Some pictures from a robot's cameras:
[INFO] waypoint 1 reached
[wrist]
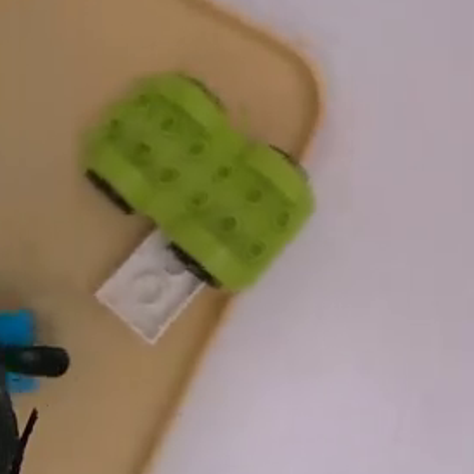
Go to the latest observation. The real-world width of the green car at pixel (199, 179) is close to 5 centimetres.
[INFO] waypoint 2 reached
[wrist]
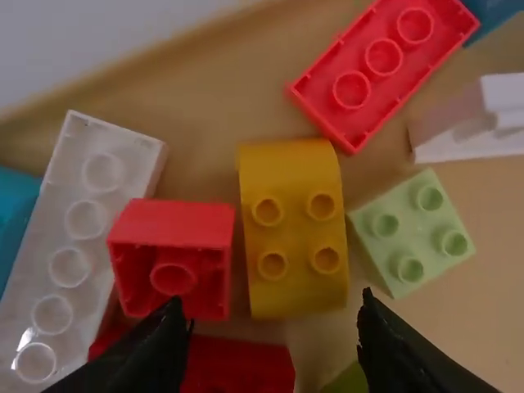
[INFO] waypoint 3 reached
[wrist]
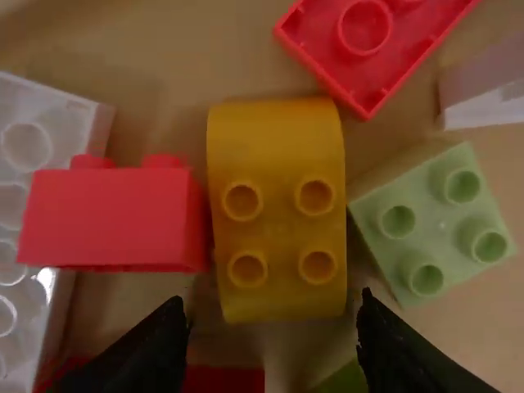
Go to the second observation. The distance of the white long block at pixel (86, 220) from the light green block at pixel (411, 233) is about 10 centimetres.
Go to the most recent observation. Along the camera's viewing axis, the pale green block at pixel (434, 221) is 8 centimetres out.
